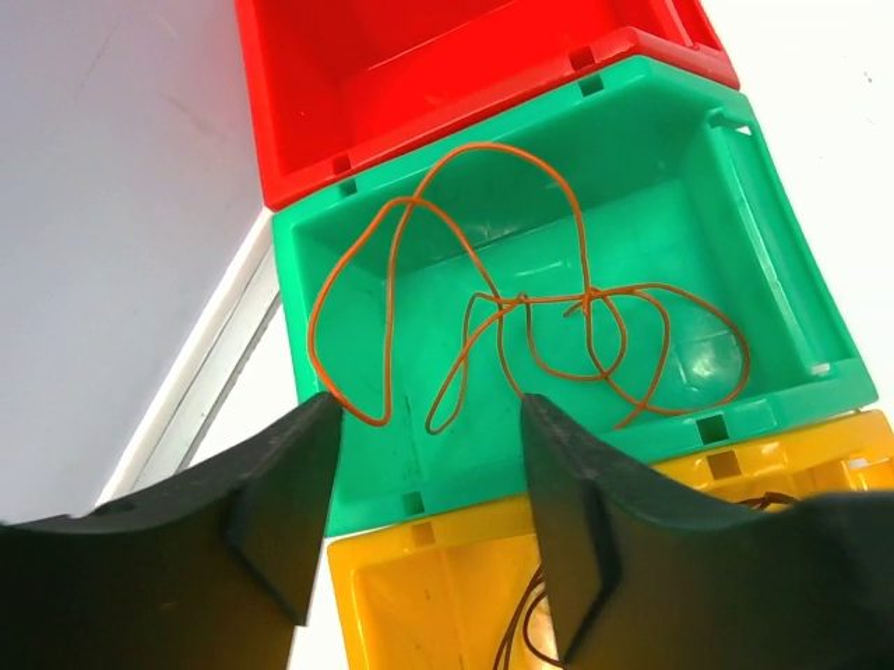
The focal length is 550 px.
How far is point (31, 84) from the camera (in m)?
0.193
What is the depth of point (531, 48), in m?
0.262
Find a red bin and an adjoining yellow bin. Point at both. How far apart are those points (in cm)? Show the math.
Red bin: pixel (358, 83), depth: about 28.9 cm
Adjoining yellow bin: pixel (429, 589), depth: about 21.2 cm
Gap across the image: about 23.8 cm
Depth gap = 28.9 - 21.2 = 7.7 cm
Straight-line distance = sqrt(gap across the image^2 + depth gap^2) = sqrt(23.8^2 + 7.7^2) = 25.0 cm
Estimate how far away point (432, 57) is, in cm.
27.9
